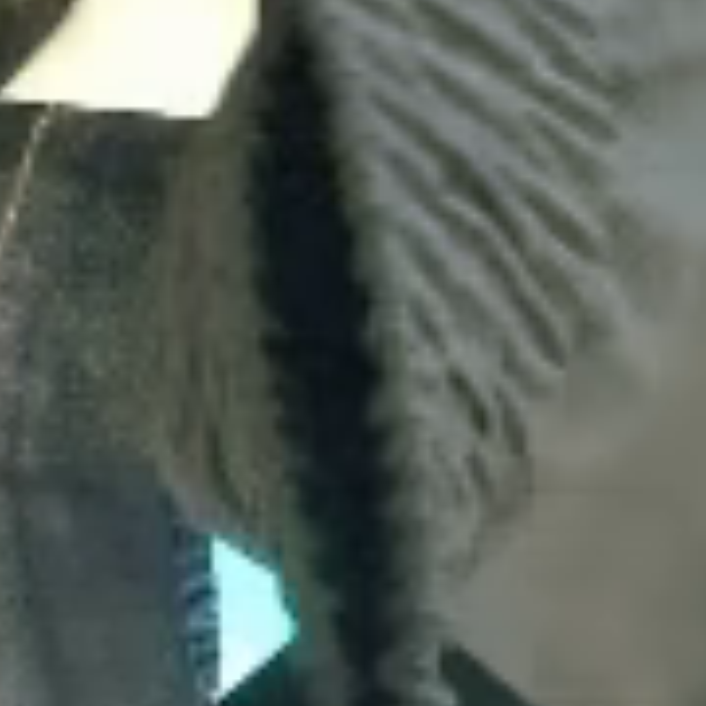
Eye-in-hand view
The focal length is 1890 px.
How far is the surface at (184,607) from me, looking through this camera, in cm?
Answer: Depth: 32.0 centimeters.
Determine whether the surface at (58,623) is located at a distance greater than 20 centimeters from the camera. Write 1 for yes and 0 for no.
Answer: 1
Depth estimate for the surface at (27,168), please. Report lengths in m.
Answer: The depth is 0.290 meters.
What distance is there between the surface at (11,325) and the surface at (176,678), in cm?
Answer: Best guess: 6.7 centimeters.
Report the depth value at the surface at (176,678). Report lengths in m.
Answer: It's roughly 0.318 meters from the lens.
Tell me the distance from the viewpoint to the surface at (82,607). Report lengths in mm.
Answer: Roughly 308 millimeters.
